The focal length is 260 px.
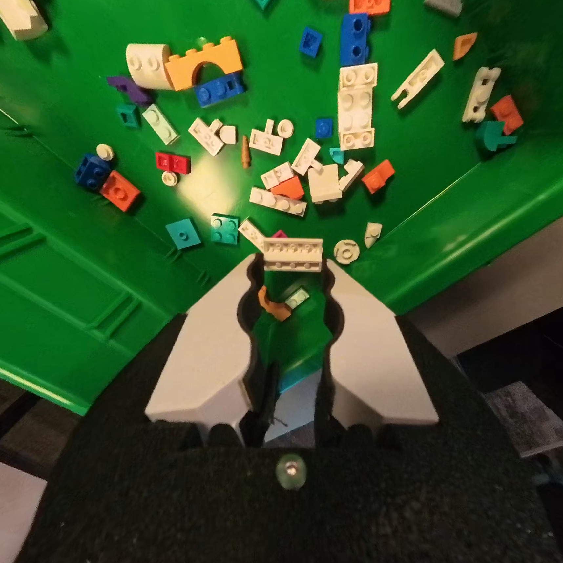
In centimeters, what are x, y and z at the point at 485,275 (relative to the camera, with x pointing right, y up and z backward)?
(13.7, 0.4, -17.4)

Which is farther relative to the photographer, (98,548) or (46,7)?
(46,7)

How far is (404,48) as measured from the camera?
0.392ft

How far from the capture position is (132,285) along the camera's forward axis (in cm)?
13.3

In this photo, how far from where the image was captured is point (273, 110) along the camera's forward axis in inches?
5.23

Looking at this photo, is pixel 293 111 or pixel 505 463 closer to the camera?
pixel 505 463

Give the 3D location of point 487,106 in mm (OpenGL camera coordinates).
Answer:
(101, 85, -129)

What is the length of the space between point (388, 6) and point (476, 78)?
2.02 inches

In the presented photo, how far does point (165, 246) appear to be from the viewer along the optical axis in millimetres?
167

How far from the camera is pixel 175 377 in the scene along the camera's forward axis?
7.2 centimetres

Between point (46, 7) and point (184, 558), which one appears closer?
point (184, 558)

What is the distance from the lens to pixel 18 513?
5.179 feet

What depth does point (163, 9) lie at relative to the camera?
4.62 inches

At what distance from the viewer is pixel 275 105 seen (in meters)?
0.13

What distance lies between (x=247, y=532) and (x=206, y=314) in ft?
0.21

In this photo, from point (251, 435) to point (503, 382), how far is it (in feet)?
1.36

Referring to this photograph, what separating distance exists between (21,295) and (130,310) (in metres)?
0.04

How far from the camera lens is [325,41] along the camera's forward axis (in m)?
0.12

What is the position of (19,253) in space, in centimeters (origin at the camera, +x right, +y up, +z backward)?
(-10.3, 1.1, -10.7)

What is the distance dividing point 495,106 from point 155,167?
174 millimetres

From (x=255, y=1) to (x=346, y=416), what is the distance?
0.16 meters
